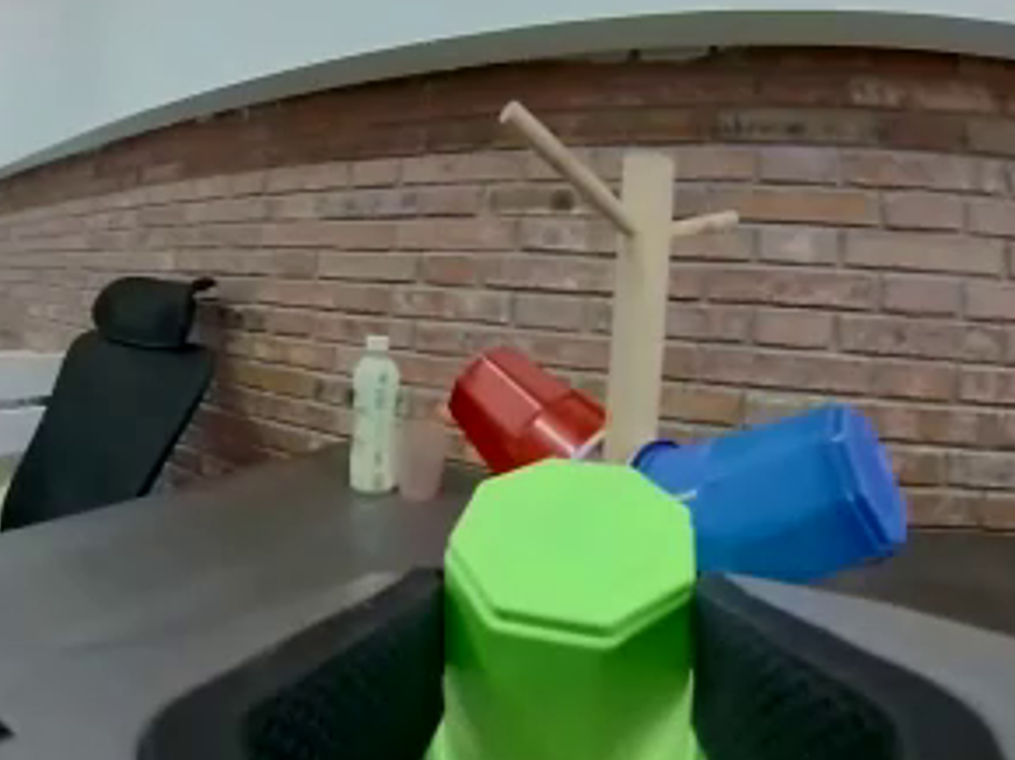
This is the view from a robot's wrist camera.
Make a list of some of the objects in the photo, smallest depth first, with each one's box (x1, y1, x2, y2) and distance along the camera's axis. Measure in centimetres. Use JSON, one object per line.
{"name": "blue plastic cup", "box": [634, 406, 906, 581], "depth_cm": 13.8}
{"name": "wooden mug tree", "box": [500, 102, 738, 466], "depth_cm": 20.4}
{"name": "red plastic cup", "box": [448, 347, 606, 473], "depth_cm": 23.9}
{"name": "clear plastic bottle", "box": [350, 336, 399, 494], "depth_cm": 70.3}
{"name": "pink cup", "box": [396, 420, 452, 501], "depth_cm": 71.7}

